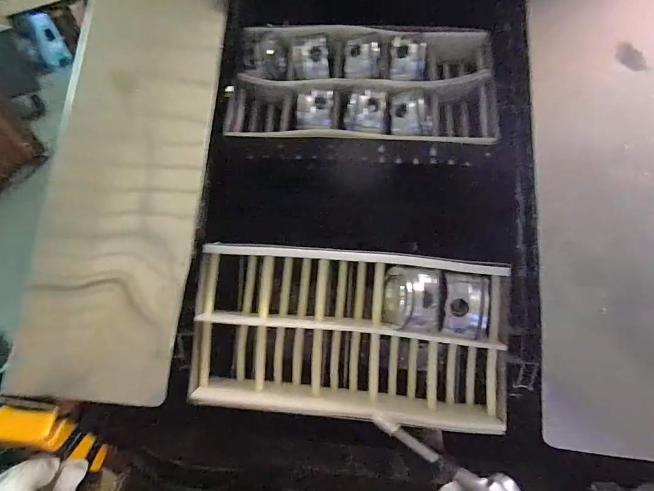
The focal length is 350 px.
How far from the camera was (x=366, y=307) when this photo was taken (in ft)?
1.728

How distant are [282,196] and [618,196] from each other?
49.3 cm

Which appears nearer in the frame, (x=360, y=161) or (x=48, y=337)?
(x=48, y=337)

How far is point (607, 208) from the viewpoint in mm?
419

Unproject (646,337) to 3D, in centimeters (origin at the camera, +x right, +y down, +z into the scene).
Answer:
(36.5, 10.5, 39.9)

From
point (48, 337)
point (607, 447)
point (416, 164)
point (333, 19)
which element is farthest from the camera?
point (333, 19)

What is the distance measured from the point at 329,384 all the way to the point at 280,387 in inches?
2.88

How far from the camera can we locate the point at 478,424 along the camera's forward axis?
0.459 meters

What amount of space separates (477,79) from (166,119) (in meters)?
1.766

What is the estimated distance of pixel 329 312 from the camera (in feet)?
1.775

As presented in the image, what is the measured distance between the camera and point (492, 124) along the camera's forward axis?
55.0 cm

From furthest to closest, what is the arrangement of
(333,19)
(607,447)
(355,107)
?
(333,19) > (355,107) > (607,447)

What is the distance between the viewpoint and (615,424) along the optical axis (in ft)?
1.265

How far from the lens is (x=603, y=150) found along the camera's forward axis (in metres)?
0.427

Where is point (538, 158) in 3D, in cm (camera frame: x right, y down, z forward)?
(26.6, -10.9, 43.9)

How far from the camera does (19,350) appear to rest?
422mm

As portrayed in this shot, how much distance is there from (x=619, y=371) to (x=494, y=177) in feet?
0.993

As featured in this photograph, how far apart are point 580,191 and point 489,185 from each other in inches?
5.85

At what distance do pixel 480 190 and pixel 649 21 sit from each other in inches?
11.66

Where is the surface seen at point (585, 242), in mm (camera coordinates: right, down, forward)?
(311, -4, 420)

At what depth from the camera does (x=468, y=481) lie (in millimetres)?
334

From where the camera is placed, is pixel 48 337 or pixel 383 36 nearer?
pixel 48 337
